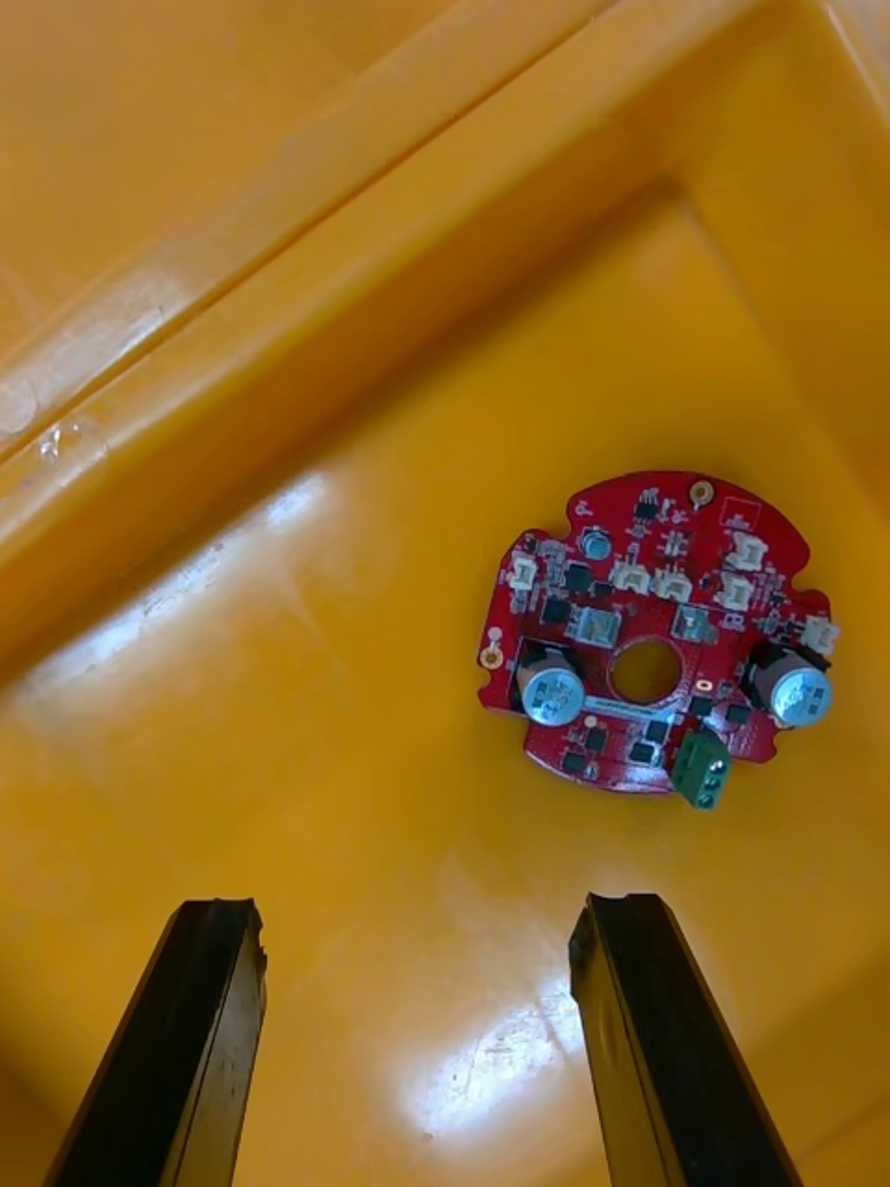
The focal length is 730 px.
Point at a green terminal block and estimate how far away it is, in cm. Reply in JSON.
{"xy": [699, 768], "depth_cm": 19.0}
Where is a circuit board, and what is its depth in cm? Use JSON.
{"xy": [712, 575], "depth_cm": 18.9}
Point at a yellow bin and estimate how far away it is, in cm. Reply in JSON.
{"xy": [279, 373], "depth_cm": 13.9}
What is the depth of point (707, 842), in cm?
21.2
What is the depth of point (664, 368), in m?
0.196
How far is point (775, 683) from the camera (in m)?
0.181
